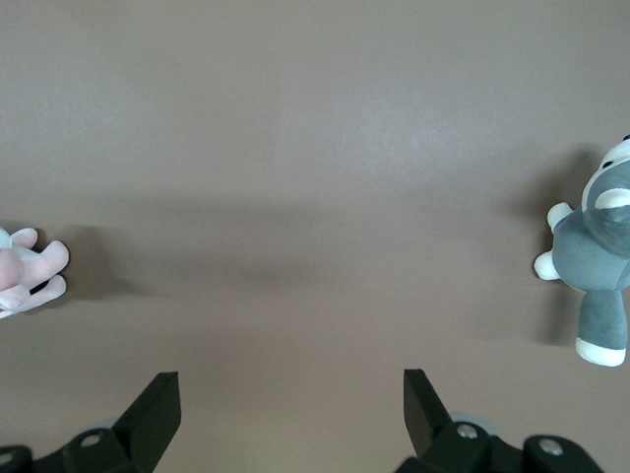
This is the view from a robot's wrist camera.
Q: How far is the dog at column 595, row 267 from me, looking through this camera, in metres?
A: 0.466
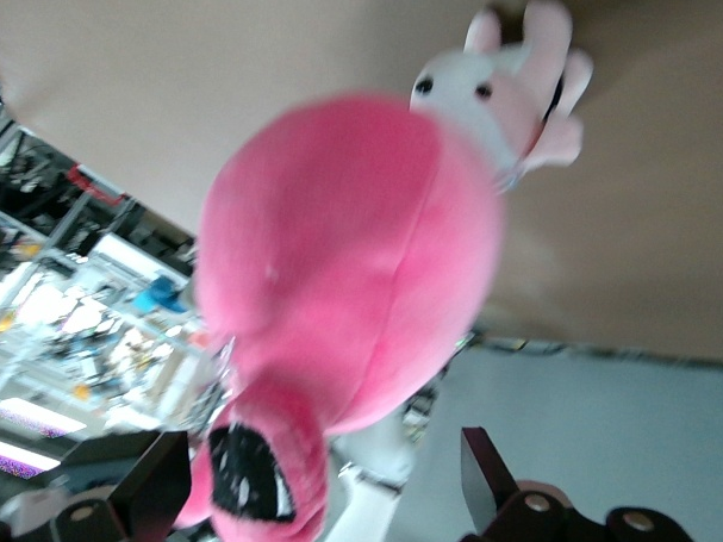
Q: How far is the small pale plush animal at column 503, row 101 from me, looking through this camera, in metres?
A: 0.320
